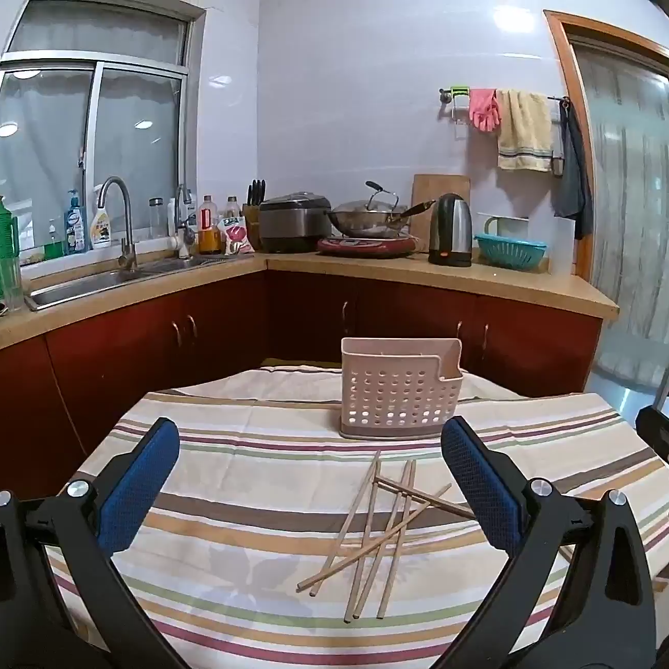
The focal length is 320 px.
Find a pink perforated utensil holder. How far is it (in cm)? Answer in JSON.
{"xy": [401, 386], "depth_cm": 43.4}
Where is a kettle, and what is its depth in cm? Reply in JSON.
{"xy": [449, 247], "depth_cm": 89.0}
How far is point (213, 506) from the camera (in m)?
0.34
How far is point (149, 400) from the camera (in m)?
0.57
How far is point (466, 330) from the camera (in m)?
0.79
